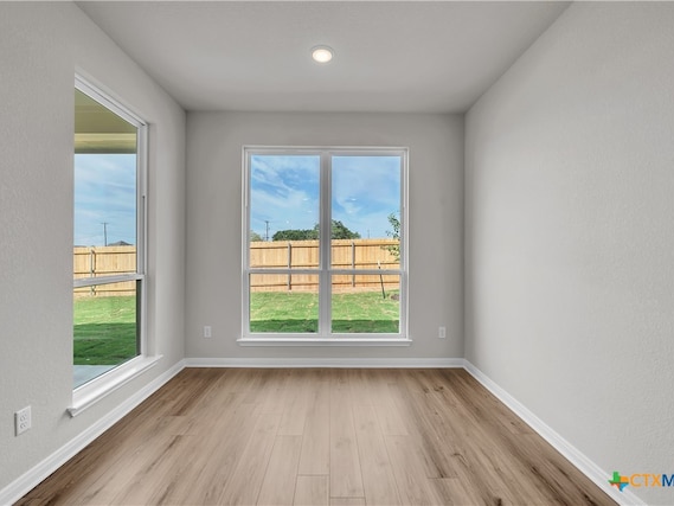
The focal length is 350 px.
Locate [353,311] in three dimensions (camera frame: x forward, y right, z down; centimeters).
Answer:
(371, 18, 62)

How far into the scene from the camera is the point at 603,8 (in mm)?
1790

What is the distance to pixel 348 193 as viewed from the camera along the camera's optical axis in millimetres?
3684

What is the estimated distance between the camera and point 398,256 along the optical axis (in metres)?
3.71

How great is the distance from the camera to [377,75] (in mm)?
2770

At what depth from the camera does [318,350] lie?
3.57m

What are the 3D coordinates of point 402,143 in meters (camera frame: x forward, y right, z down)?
(3.60, 0.67, -1.13)

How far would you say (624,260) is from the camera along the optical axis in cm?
168

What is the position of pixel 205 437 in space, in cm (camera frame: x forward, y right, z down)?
(219, -84, 118)

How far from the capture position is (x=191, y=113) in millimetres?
3539

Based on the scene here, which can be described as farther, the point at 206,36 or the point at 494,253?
the point at 494,253

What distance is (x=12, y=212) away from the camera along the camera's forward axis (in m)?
1.61

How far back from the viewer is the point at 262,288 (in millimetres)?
3675

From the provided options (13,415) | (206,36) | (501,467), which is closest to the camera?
(13,415)

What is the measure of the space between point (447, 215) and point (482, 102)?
1.08m

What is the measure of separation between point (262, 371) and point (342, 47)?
2912mm

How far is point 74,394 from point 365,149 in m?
3.14

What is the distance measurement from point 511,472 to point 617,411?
2.02 ft

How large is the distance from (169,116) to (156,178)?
66 centimetres

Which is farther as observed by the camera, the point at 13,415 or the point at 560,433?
the point at 560,433

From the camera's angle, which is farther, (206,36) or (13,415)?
(206,36)

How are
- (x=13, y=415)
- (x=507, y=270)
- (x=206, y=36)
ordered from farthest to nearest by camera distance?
(x=507, y=270), (x=206, y=36), (x=13, y=415)

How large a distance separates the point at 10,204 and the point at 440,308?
339cm
